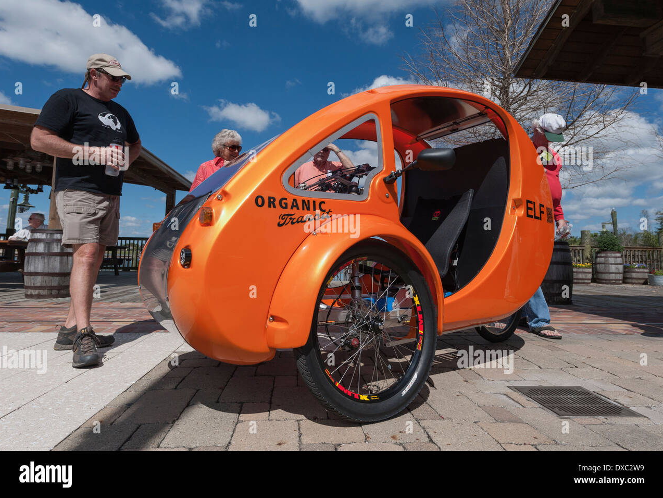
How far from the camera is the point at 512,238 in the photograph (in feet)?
8.77

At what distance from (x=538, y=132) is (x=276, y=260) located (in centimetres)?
347

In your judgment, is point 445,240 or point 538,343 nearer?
point 445,240

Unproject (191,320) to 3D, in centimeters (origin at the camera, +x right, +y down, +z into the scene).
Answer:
(-61, 31, 173)

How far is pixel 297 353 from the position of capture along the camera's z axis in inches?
70.2

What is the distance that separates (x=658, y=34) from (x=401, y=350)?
19.8ft

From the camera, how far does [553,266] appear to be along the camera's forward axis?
21.1 ft

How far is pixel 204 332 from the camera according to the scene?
67.8 inches

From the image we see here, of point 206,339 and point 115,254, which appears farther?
point 115,254

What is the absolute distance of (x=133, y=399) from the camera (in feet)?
7.25

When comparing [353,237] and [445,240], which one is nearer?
[353,237]

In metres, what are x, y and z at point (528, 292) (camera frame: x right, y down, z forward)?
(1.42, 0.32, 2.85)

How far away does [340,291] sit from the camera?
7.18ft

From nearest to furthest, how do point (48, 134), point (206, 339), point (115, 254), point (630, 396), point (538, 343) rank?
1. point (206, 339)
2. point (630, 396)
3. point (48, 134)
4. point (538, 343)
5. point (115, 254)

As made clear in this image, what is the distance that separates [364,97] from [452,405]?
1803mm

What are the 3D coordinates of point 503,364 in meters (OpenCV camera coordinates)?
(1.34, 0.90, 3.08)

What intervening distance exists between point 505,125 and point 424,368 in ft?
6.14

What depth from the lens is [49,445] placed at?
168 centimetres

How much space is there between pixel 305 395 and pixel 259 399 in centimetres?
27

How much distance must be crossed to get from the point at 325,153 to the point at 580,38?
20.5ft

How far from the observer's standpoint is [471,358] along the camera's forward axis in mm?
3208

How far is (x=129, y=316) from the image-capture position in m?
4.87

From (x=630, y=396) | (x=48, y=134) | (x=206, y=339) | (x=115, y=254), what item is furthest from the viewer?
(x=115, y=254)
